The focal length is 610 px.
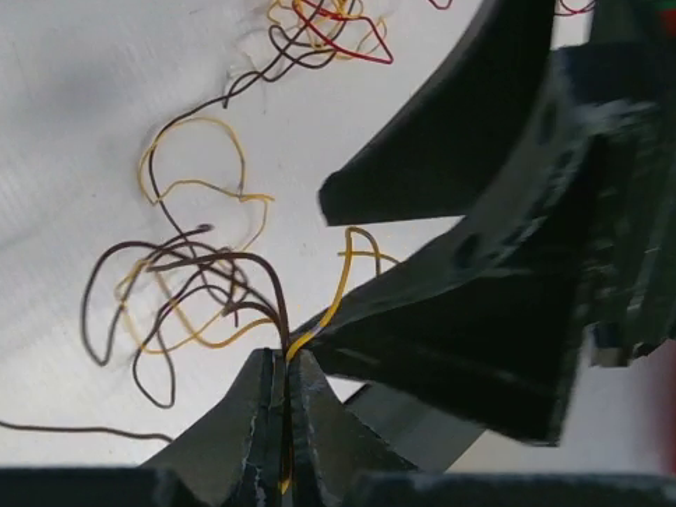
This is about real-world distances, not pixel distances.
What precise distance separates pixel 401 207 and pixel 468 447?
375 mm

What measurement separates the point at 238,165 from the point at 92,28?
0.103m

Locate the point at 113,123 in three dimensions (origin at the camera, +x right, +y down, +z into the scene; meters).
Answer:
(-0.113, -0.065, 0.301)

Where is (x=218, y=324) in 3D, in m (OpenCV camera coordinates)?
(-0.072, 0.043, 0.357)

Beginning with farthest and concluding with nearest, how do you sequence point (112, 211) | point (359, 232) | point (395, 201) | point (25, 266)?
point (359, 232) → point (112, 211) → point (25, 266) → point (395, 201)

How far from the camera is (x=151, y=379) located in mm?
334

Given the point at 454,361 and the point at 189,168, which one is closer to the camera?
the point at 454,361

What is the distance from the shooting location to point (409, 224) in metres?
0.445

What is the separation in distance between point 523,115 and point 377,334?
87 mm

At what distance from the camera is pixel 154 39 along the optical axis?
0.309m

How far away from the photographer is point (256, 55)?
347mm

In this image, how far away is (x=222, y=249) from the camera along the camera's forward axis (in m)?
0.351

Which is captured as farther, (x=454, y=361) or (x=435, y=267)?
(x=454, y=361)

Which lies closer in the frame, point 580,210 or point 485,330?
point 580,210

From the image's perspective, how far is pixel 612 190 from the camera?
0.117 metres

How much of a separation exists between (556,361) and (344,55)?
0.933 feet

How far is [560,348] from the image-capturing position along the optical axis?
14.7cm

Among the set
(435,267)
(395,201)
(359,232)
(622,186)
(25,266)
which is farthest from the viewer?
(359,232)

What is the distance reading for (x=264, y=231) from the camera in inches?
14.48

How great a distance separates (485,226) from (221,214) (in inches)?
9.41

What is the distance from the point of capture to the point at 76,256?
298 millimetres

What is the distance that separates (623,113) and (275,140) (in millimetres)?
278

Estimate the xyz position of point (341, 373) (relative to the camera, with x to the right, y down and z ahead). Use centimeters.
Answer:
(0.1, 3.6, 17.8)
